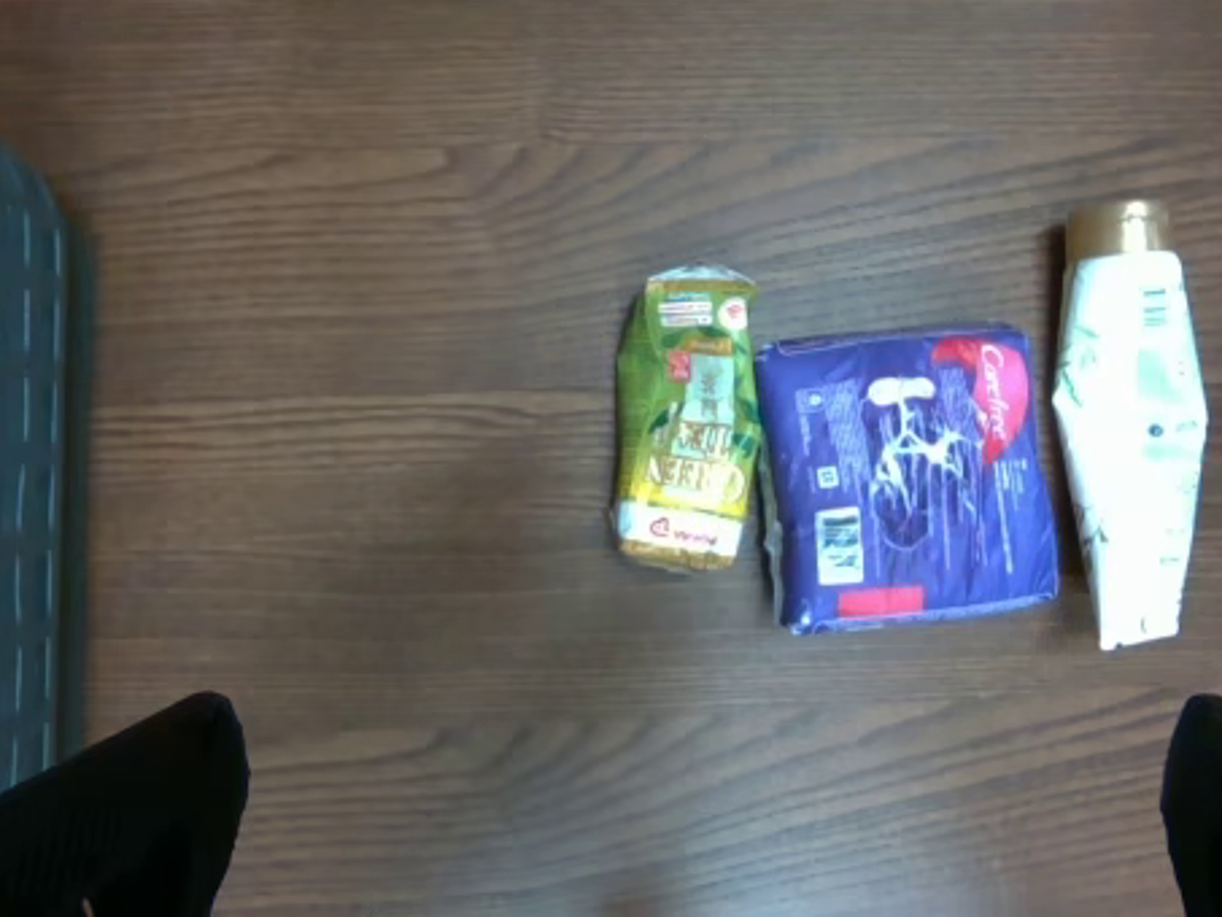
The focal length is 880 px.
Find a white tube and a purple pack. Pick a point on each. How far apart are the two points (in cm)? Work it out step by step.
White tube: pixel (1131, 395), depth ≈ 41.2 cm
Purple pack: pixel (910, 540), depth ≈ 37.6 cm
Gap across the image ≈ 13.1 cm
Depth gap = 41.2 − 37.6 = 3.6 cm
Straight-line distance = √(gap across the image² + depth gap²) = √(13.1² + 3.6²) = 13.6 cm
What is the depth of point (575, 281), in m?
0.435
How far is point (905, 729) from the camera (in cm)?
43.3
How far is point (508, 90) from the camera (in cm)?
43.8
